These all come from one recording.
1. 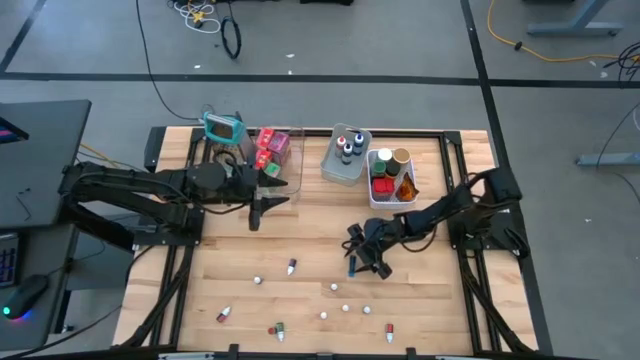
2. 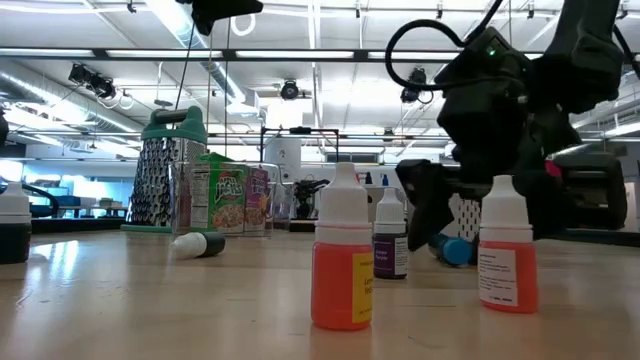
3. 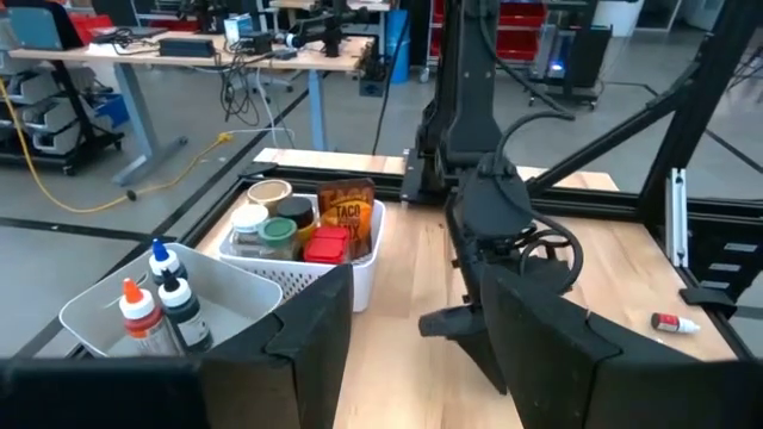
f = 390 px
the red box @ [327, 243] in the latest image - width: 0.052m
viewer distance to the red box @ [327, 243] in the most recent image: 0.471m
